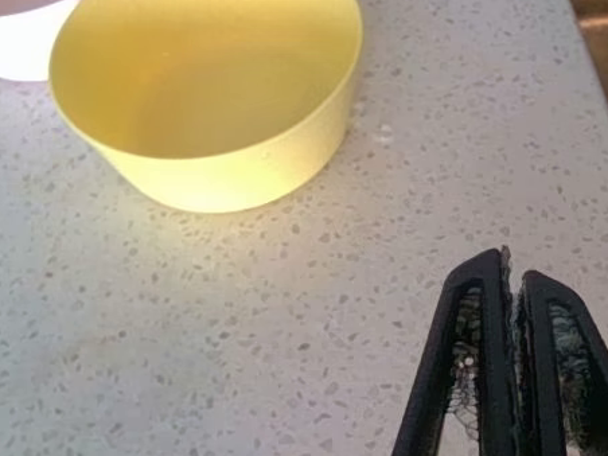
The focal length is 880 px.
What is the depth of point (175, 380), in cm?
31.6
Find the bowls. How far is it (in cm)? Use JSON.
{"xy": [202, 70], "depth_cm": 38.6}
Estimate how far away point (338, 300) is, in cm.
33.0
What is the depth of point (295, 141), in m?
0.32
